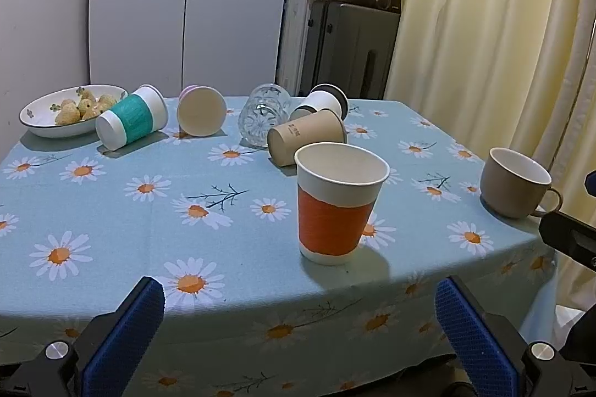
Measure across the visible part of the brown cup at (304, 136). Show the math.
True size ≈ 10.3 cm
Opposite edges: (269, 151), (342, 122)
Size in pixels = √((342 - 269)² + (151 - 122)²) = 79 px
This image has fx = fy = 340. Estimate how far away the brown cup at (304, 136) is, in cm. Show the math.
Depth = focal length × true size / size in pixels = 340 × 10.3 / 79 = 44.3 cm
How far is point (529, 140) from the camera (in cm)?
86.8
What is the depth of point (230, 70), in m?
1.68
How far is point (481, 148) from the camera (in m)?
1.09
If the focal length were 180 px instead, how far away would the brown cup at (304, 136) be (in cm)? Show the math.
Depth = focal length × true size / size in pixels = 180 × 10.3 / 79 = 23.5 cm
